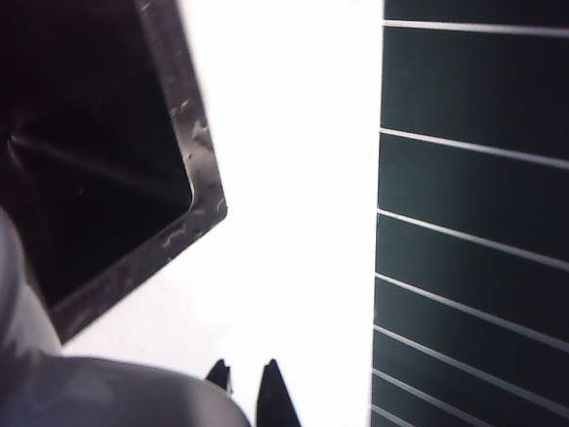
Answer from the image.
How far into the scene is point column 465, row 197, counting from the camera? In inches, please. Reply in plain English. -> Its depth is about 12.6 in.
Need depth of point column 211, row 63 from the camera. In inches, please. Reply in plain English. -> Estimated at 9.8 in.
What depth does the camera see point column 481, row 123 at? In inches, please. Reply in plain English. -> It's 11.2 in away.
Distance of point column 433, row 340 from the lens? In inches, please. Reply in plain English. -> 16.8 in or so.
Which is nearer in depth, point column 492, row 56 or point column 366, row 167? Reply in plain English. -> I'd say point column 492, row 56.
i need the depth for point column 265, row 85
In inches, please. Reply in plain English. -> 11.5 in, roughly.
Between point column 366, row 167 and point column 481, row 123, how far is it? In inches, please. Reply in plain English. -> Straight line: 3.6 in.
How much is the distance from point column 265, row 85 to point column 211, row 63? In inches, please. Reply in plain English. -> 2.1 in
